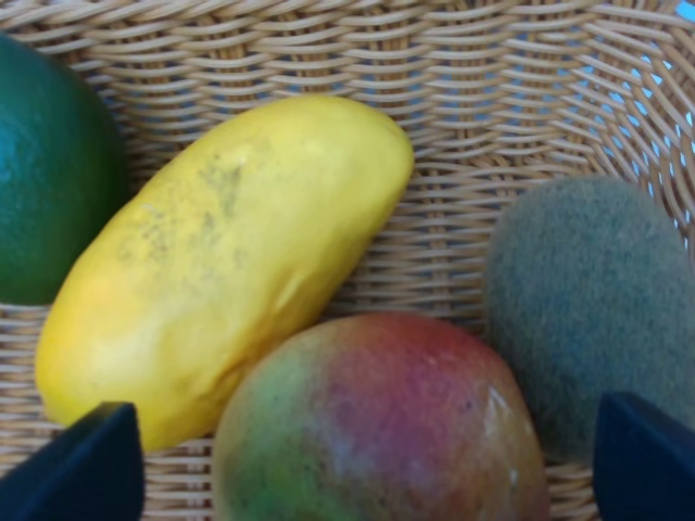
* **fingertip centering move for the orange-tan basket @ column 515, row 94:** 48 mm right; 45 mm up
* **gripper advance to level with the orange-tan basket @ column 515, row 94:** 109 mm
